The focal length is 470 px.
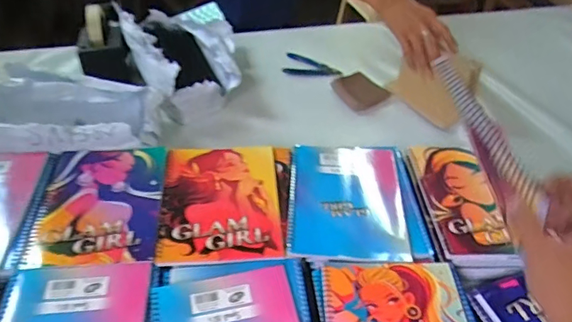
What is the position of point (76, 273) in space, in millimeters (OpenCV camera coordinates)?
(-233, 125, 519)

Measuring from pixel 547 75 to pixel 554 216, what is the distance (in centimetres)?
81.9

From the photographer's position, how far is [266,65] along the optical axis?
3.140 feet

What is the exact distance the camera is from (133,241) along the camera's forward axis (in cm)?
55.5

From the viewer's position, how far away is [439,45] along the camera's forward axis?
2.620 ft

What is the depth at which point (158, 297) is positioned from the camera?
0.499 meters

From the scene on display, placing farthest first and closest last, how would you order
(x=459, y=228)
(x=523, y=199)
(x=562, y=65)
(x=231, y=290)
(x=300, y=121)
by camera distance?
(x=562, y=65)
(x=300, y=121)
(x=459, y=228)
(x=231, y=290)
(x=523, y=199)

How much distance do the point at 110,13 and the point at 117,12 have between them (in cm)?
3.4

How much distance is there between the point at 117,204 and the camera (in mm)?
593

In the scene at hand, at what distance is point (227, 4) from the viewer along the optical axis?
118.4 cm

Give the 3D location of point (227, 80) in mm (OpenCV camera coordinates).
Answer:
(-103, -142, 828)

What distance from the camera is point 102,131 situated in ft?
2.182

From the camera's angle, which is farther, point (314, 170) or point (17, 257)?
point (314, 170)

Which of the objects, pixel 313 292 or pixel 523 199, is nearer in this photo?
pixel 523 199

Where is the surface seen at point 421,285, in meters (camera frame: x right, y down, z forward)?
(0.151, 0.138, 0.519)

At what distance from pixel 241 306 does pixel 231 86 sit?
1.429 ft

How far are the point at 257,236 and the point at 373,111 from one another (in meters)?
0.406

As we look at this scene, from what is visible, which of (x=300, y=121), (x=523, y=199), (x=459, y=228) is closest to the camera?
(x=523, y=199)

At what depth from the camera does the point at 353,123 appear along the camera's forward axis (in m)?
0.839

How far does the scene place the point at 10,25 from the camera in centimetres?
200.8

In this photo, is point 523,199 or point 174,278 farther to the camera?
point 174,278

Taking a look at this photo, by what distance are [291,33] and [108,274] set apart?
0.704 m

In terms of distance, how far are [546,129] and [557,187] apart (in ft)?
1.711
